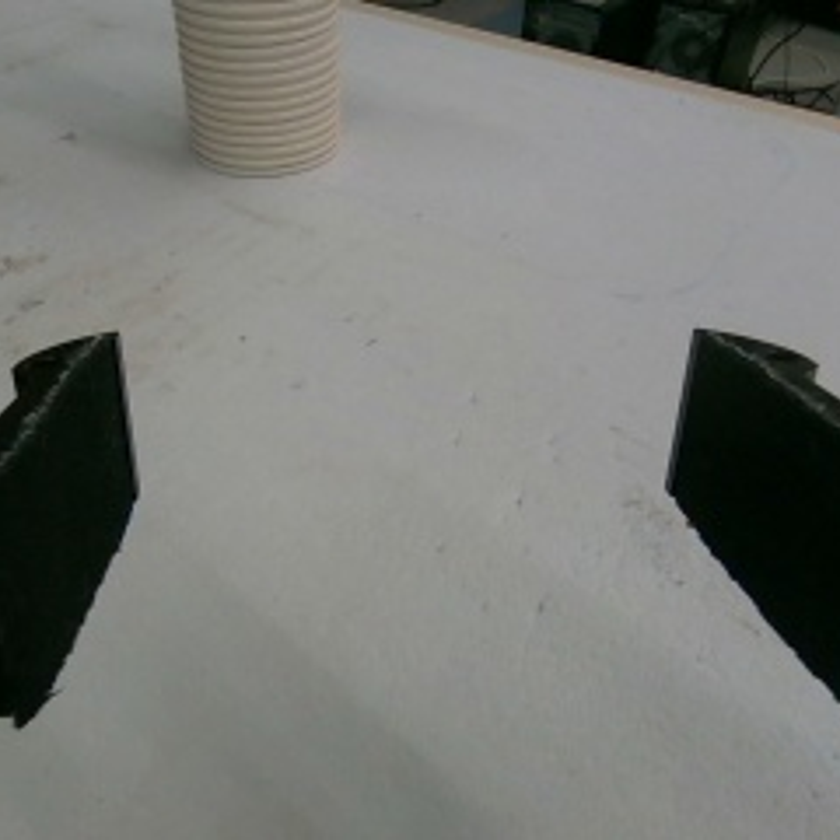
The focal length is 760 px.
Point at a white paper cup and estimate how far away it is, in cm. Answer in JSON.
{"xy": [257, 43], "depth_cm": 31.0}
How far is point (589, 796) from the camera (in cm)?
15.5
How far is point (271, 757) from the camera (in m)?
0.161
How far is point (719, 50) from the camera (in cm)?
152.8
